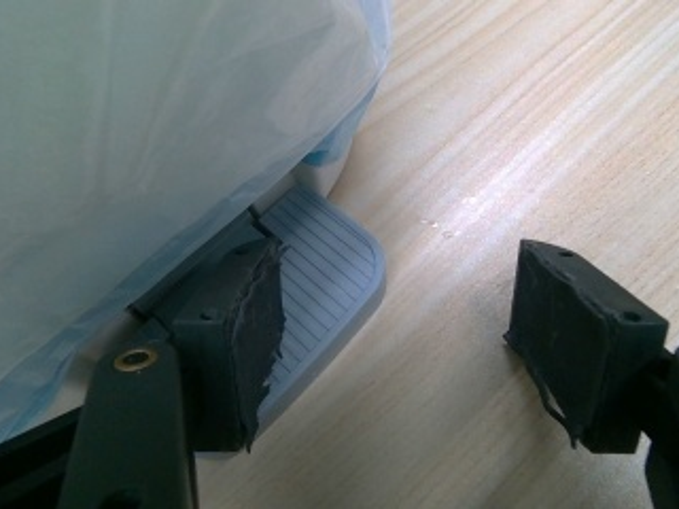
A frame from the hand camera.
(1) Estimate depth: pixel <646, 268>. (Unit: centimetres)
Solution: Roughly 11 cm.
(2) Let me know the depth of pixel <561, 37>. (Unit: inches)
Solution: Estimated at 6 in.
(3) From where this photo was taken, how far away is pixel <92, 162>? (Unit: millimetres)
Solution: It's 70 mm away.
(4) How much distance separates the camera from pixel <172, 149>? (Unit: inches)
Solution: Maybe 3 in.
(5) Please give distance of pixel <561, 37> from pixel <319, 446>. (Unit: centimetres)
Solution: They're about 15 cm apart.
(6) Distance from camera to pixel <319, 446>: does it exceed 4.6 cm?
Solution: yes
